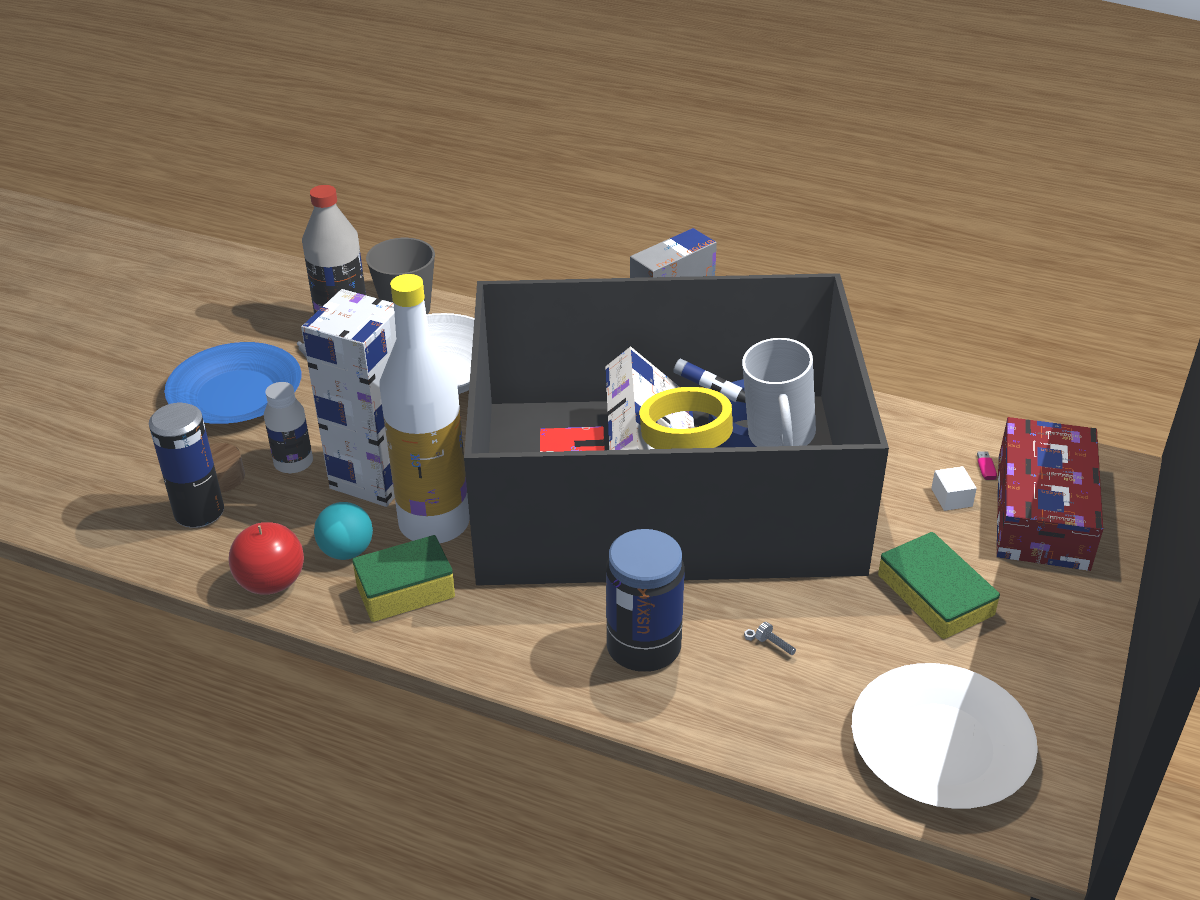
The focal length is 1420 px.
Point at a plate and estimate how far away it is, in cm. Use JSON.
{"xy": [944, 735], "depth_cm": 128.6}
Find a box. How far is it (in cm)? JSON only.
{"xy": [1049, 494], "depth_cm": 145.1}
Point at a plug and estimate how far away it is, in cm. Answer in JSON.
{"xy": [986, 466], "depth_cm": 156.5}
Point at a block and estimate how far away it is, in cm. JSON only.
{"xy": [953, 488], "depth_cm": 150.6}
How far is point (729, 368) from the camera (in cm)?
164.0
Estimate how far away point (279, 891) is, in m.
1.913
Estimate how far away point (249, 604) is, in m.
1.425
